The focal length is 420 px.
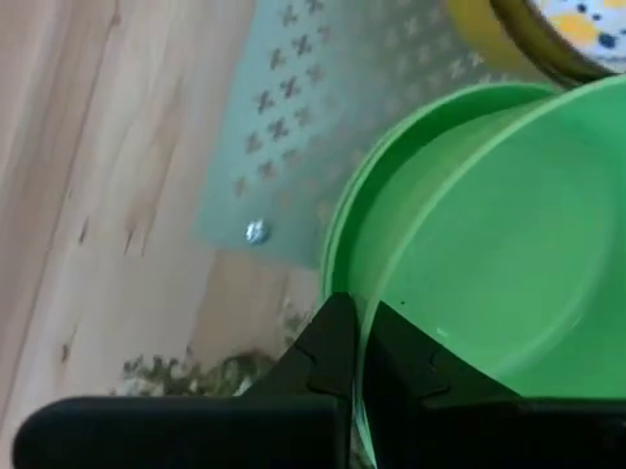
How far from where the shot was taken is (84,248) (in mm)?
266

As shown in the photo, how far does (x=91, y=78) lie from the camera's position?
10.17 inches

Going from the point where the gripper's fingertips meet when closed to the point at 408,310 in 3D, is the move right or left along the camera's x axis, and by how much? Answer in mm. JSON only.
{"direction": "right", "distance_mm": 19}

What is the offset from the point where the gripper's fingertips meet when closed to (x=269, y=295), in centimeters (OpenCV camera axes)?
(-4.2, 2.4, 19.4)

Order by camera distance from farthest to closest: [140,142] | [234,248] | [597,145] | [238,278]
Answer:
[238,278], [140,142], [234,248], [597,145]

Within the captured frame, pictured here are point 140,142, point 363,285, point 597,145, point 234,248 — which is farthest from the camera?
point 140,142

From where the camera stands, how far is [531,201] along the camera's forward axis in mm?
131

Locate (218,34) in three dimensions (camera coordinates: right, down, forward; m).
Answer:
(-0.062, -0.130, 0.277)

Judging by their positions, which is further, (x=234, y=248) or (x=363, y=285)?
(x=234, y=248)

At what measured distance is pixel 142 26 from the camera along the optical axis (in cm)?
26.4

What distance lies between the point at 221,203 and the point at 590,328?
0.452 ft

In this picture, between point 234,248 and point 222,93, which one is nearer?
point 234,248

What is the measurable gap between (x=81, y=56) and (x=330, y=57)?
7.03 inches

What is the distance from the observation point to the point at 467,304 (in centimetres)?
13.8

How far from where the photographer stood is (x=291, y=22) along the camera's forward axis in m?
0.156

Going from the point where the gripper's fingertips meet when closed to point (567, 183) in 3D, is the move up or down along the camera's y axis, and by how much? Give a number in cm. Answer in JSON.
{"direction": "up", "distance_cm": 3.6}

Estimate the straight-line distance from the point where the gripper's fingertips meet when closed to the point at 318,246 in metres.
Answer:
0.061

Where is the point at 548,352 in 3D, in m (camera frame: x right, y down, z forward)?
(0.083, 0.041, 0.148)

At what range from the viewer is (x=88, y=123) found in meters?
0.260

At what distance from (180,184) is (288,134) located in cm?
14.2

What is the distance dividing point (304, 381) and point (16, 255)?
0.862 ft

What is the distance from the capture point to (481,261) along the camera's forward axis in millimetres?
135

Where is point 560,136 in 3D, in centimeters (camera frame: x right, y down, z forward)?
(7.1, -2.8, 12.1)

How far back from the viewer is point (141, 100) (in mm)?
268

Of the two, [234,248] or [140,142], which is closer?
[234,248]

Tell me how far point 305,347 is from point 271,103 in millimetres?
108
